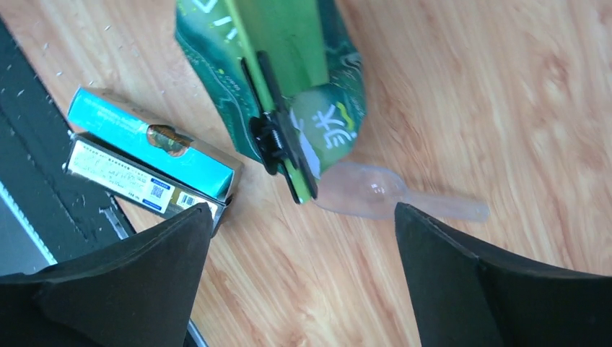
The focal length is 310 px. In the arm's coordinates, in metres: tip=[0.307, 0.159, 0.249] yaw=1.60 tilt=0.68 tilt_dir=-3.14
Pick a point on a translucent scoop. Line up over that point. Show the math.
Translucent scoop: at (383, 194)
Going straight down, the gripper lands at: (301, 183)
Offset right in the image ≈ 0.100 m
Offset up in the image ≈ -0.057 m
Image right, in the arm's axes = (cos(yaw), sin(yaw)) = (cos(1.60), sin(1.60)) = (-0.029, 1.000)
Image up, in the arm's axes = (-sin(yaw), cos(yaw)) = (-1.000, -0.029)
Move = offset right · image right + offset up · image up = 0.100 · (-0.029, 1.000) + (-0.057) · (-1.000, -0.029) = (0.054, 0.102) m
Target = tip + move = (0.307, 0.159) + (0.054, 0.102) = (0.361, 0.261) m
Length of the move = √(0.054² + 0.102²) = 0.115 m
Already lined up (within 0.02 m)? 0.115 ≥ 0.02, so no
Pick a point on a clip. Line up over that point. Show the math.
Clip: at (276, 147)
Going straight down, the gripper lands at: (301, 183)
Offset right in the image ≈ -0.014 m
Offset up in the image ≈ 0.025 m
Image right, in the arm's axes = (cos(yaw), sin(yaw)) = (cos(1.60), sin(1.60)) = (-0.029, 1.000)
Image up, in the arm's axes = (-sin(yaw), cos(yaw)) = (-1.000, -0.029)
Move = offset right · image right + offset up · image up = -0.014 · (-0.029, 1.000) + 0.025 · (-1.000, -0.029) = (-0.025, -0.015) m
Target = tip + move = (0.307, 0.159) + (-0.025, -0.015) = (0.282, 0.144) m
Length of the move = √((-0.025)² + (-0.015)²) = 0.029 m
Already lined up (within 0.02 m)? 0.029 ≥ 0.02, so no
